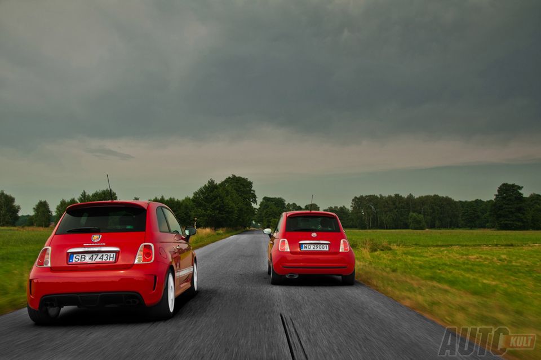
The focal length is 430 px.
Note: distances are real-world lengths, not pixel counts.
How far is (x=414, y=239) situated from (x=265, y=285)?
4621cm

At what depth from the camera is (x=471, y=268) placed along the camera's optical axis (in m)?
15.9

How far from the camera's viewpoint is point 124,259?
5.55m

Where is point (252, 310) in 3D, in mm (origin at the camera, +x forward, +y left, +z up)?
(6477, 267, -1955)

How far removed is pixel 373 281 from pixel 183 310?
533 centimetres

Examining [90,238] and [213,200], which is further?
[213,200]

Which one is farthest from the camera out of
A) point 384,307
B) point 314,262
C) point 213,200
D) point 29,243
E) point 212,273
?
point 213,200

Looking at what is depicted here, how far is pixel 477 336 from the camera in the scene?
204 inches

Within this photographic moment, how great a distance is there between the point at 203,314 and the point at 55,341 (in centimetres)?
204

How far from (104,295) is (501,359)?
4.45m

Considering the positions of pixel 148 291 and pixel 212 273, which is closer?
pixel 148 291

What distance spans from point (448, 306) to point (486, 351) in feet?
9.40

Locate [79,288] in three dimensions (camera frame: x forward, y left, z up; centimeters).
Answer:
(535, 237, -134)

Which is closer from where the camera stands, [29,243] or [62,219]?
[62,219]

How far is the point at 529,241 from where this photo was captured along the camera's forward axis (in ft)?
153

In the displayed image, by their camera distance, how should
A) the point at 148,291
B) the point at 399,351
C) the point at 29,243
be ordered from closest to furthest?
1. the point at 399,351
2. the point at 148,291
3. the point at 29,243

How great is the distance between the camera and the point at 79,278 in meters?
5.39

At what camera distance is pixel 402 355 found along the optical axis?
13.4 feet

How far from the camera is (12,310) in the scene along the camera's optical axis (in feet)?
22.4

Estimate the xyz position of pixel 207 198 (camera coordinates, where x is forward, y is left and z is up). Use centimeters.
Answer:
(6512, 960, -277)

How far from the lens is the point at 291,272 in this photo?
922 cm

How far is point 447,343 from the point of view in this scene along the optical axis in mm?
4582

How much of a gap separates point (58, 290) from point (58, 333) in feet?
1.70
